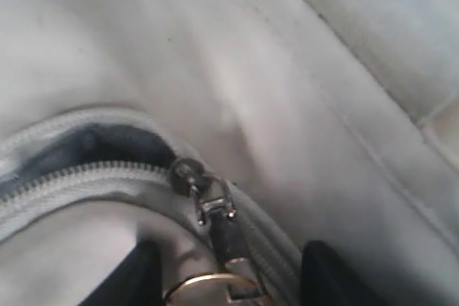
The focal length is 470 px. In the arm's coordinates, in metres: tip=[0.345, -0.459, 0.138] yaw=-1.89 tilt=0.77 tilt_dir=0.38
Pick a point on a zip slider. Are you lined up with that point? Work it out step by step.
Zip slider: pixel (192, 181)
Going straight down, the gripper lands at: (231, 275)
Offset right in the picture ≈ -0.002 m
Offset up in the picture ≈ 0.022 m
Picture right, in the arm's axes = (cos(yaw), sin(yaw)) = (cos(-1.89), sin(-1.89)) = (-0.314, -0.949)
Picture up, in the arm's axes = (-sin(yaw), cos(yaw)) = (0.949, -0.314)
Move = offset right · picture right + offset up · picture up = -0.002 · (-0.314, -0.949) + 0.022 · (0.949, -0.314) = (0.022, -0.005) m
Goal = tip + move = (0.345, -0.459) + (0.022, -0.005) = (0.367, -0.464) m
Length of the move = √(0.022² + (-0.005)²) = 0.023 m
Lined up (within 0.02 m)? 0.023 ≥ 0.02, so no
